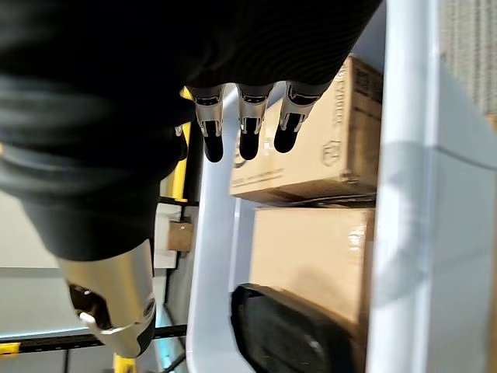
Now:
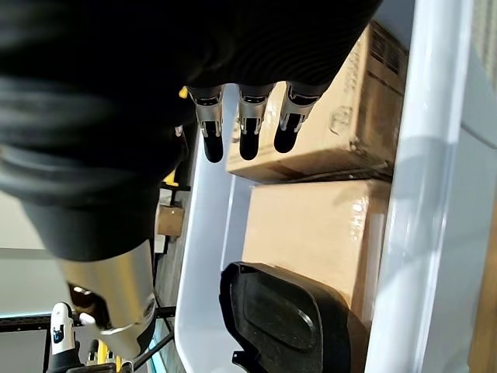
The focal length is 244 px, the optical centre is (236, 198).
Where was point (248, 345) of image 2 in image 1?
[260, 368]
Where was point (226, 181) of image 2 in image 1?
[230, 204]
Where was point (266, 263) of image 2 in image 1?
[273, 287]
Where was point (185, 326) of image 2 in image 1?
[198, 345]
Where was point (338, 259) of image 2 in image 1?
[340, 284]
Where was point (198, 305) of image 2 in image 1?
[210, 326]
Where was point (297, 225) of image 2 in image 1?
[299, 249]
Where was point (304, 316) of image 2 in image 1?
[311, 342]
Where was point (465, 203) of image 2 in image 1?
[461, 225]
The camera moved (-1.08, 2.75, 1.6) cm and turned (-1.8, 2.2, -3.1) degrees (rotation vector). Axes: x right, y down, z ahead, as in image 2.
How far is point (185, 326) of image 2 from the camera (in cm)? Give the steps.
Same point in image 1: (198, 345)
Lens distortion: small
Without the rotation = (198, 345) rotated by (1.8, -2.2, 3.1) degrees = (181, 333)
Parallax in y = 333 − 326 = 7 px, too small to triangulate
Depth ≈ 47.2 cm
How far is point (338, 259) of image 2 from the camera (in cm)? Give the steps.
Same point in image 1: (340, 284)
Lens distortion: small
Without the rotation = (340, 284) rotated by (1.8, -2.2, 3.1) degrees = (324, 279)
Parallax in y = 279 − 259 = 20 px
Pixels from centre = 279 − 198 = 81 px
Depth = (focal length × move down − pixels from centre × move ahead) ÷ parallax = (244 × 2.75 − 81 × 1.6) ÷ 20 = (671 − 129.6) ÷ 20 = 541.4 ÷ 20 = 27.1 cm
